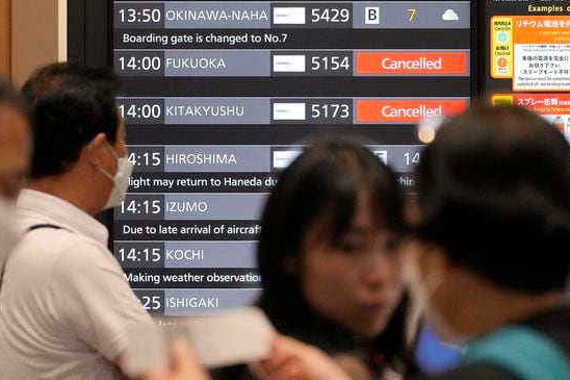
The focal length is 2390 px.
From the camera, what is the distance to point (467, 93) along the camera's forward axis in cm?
796

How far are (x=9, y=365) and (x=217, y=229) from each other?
2.29m

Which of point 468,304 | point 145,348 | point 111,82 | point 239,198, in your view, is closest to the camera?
point 468,304

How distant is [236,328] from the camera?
320cm

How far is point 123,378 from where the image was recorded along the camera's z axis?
18.3 ft

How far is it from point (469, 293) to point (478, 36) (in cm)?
528

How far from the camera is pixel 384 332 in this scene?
157 inches

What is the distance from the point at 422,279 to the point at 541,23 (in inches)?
200

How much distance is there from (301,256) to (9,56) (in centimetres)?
451

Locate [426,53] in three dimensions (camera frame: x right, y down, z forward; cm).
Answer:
(47, -45, 795)

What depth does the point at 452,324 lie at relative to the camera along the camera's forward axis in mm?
2793

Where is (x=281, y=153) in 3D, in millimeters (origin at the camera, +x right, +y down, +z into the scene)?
(-12, -120, 7903)

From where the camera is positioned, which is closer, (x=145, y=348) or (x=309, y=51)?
(x=145, y=348)

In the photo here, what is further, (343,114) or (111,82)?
(343,114)

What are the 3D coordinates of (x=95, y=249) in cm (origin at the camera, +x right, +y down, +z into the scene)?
(-45, 14, 563)

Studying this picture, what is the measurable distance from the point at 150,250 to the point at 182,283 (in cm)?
15

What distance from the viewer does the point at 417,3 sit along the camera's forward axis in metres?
7.94

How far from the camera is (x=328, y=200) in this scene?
11.7 feet

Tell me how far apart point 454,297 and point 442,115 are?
5.14m

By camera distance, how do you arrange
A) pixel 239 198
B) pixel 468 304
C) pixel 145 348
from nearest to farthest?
pixel 468 304 < pixel 145 348 < pixel 239 198

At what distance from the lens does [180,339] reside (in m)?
3.25

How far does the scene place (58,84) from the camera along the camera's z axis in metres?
6.15

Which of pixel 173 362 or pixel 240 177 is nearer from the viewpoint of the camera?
pixel 173 362
